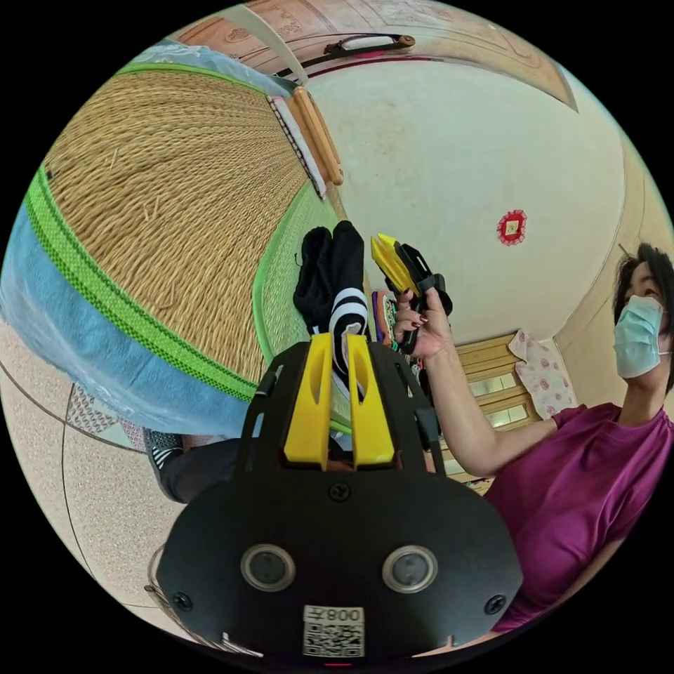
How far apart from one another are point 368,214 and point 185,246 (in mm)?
1181

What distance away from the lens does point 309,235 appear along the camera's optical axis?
13.32 inches

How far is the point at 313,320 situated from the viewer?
279 mm

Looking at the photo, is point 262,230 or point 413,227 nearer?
point 262,230

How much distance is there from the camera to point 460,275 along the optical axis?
1.40 metres

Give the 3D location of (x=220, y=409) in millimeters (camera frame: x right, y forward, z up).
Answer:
(-99, 141, -54)

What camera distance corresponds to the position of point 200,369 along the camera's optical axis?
0.359ft

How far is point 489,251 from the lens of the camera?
3.745ft

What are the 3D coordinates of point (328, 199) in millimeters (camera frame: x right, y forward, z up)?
(-45, 658, 570)

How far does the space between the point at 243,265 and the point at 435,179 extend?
46.56 inches

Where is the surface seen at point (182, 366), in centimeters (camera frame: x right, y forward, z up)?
(-9.5, 9.7, -1.4)

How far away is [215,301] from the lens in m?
0.13

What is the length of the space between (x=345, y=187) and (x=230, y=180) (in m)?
0.99

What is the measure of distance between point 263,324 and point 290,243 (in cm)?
17.7

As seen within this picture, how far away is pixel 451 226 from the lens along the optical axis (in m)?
1.03

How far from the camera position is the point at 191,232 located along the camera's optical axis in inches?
4.36

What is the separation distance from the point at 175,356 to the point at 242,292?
0.307ft

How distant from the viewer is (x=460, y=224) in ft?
3.29

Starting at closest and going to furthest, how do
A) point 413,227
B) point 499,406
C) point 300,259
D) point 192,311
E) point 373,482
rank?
point 373,482, point 192,311, point 300,259, point 413,227, point 499,406

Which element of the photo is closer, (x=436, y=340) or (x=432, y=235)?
(x=436, y=340)

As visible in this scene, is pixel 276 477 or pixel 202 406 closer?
pixel 276 477

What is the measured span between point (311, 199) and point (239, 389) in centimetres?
53.7

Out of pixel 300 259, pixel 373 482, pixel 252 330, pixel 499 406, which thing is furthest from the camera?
pixel 499 406
